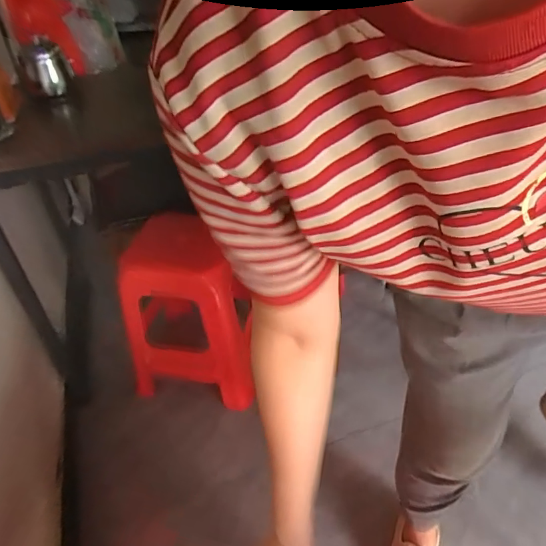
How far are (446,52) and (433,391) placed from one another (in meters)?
0.508

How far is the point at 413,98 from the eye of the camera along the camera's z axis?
0.186 metres

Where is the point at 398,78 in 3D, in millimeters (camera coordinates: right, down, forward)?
(51, -79, 184)

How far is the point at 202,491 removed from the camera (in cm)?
110.9

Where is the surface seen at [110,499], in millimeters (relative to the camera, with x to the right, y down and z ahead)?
(-417, 583, 1164)

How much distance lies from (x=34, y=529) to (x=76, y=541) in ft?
0.692

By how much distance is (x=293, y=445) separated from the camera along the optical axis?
1.478ft

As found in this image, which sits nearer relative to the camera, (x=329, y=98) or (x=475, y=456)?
(x=329, y=98)

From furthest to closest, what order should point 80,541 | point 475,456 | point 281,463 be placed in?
point 80,541, point 475,456, point 281,463

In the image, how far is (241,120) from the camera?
8.71 inches

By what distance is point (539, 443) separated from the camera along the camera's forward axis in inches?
44.01

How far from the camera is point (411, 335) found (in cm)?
54.7

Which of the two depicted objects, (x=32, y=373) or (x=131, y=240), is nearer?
(x=32, y=373)

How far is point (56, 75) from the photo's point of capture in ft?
3.598

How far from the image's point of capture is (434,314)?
519 millimetres

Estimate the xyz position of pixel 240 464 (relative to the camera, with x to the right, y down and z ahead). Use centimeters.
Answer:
(-8.3, 48.9, 115.7)

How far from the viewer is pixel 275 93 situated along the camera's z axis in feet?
0.678

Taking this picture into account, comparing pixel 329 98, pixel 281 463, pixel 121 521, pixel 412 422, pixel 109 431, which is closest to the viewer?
pixel 329 98

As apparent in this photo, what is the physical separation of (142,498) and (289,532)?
0.936 metres

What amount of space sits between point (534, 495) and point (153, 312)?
3.643 feet

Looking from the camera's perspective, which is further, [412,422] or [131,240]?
[131,240]

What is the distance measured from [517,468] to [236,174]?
115.8cm

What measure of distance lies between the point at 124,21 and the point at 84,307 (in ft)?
5.938
